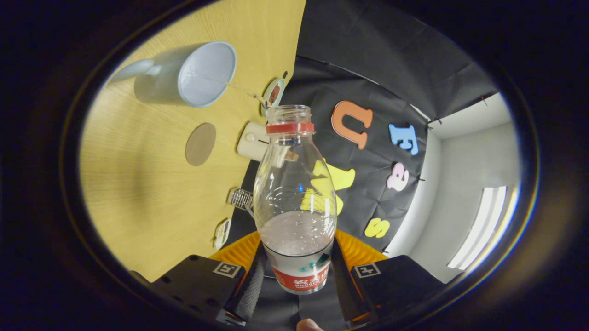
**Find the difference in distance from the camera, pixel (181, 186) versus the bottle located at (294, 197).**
Pixel (181, 186) is 17 cm farther back.

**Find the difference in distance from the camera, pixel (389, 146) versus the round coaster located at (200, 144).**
Pixel (389, 146) is 72 cm farther back.

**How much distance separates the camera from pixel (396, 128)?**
I'd estimate 100 cm.

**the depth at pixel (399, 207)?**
The camera is 109 cm from pixel (399, 207).

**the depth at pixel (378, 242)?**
Roughly 108 cm from the viewpoint.

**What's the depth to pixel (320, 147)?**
About 87 cm from the camera.

